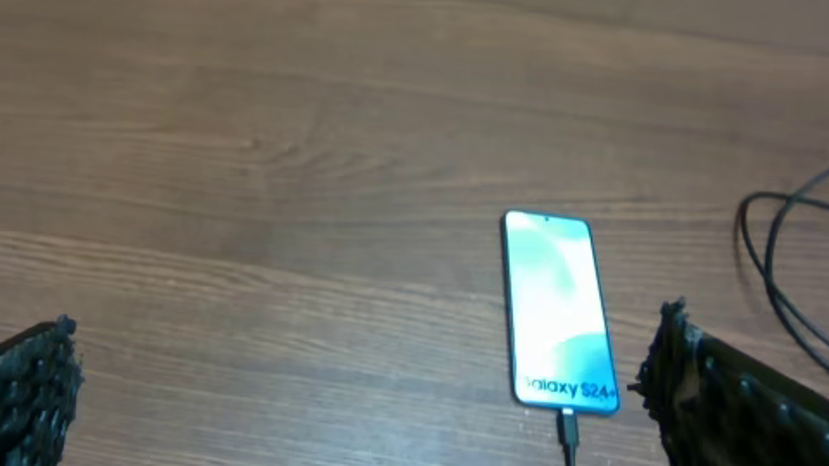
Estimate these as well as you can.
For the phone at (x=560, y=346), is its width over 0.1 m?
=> No.
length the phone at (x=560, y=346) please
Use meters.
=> 0.153 m.
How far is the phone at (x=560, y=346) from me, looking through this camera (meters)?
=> 0.419 m.
